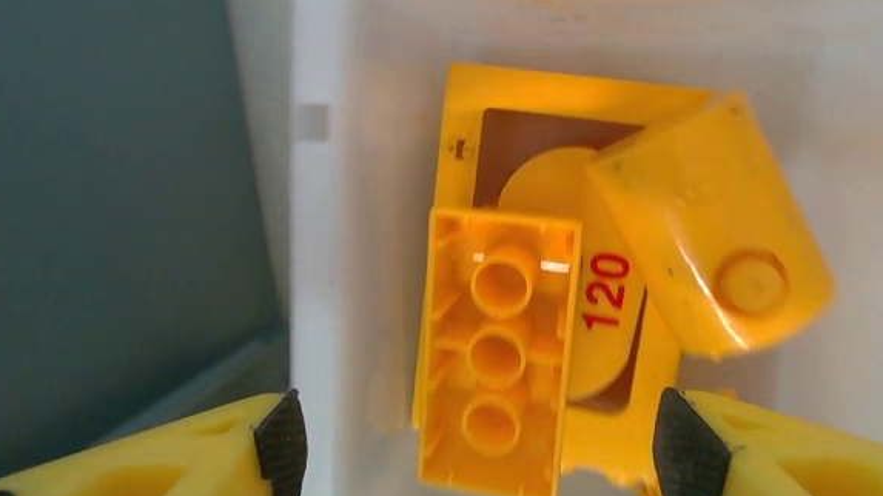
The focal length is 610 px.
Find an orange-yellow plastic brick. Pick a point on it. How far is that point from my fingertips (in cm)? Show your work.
Where the fingertips would meet: at (478, 424), depth ≈ 9.3 cm
Orange-yellow plastic brick: at (501, 270), depth ≈ 13.1 cm
Ahead = object depth - fingertip depth = 13.1 - 9.3 = 3.8 cm
Right of the fingertips ≈ 0.6 cm
Down from the fingertips ≈ -1.9 cm
Straight-line distance = √(ahead² + right² + down²) = √(3.8² + 0.6² + (-1.9)²) = 4.3 cm
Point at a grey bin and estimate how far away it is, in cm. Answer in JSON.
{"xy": [131, 308], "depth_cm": 13.5}
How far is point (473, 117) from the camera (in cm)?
14.3
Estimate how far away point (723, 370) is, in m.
0.17
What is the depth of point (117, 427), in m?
0.13
